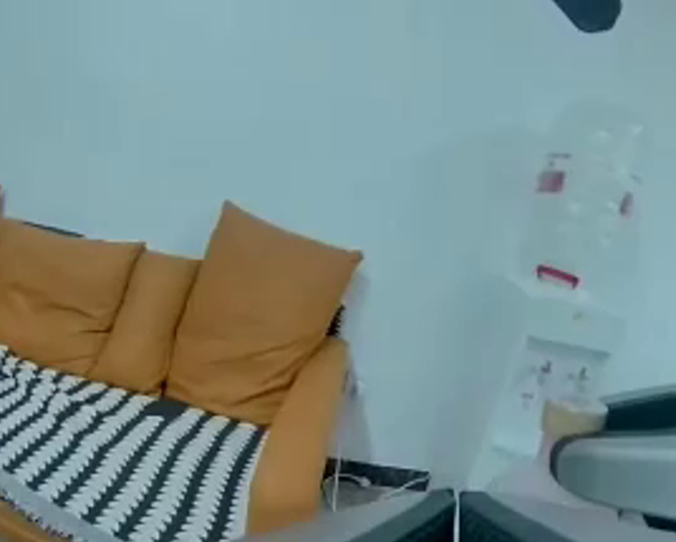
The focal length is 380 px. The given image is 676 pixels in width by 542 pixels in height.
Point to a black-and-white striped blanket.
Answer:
(71,442)

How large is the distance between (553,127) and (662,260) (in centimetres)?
69.0

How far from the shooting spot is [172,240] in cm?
123.3

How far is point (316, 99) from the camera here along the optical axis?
1.122 metres

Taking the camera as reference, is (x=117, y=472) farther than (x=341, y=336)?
No

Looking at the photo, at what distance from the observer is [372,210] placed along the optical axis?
45.24 inches

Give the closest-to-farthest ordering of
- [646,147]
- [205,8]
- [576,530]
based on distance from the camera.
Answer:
[576,530] → [646,147] → [205,8]

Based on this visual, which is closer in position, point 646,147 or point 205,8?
point 646,147

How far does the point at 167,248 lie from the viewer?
123.6 centimetres

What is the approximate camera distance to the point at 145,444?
77.8 cm

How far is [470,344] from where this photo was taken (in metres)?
1.173

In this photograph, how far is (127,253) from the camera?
3.583ft

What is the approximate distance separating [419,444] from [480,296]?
23.25 inches

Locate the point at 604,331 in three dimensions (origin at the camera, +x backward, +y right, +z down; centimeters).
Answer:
(-78.5, 66.2, 14.7)

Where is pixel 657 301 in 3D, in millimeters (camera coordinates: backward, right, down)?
(-1061, 1156, 92)

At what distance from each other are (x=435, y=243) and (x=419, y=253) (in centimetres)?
5.6

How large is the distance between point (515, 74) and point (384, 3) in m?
0.458

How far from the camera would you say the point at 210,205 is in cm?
120.5
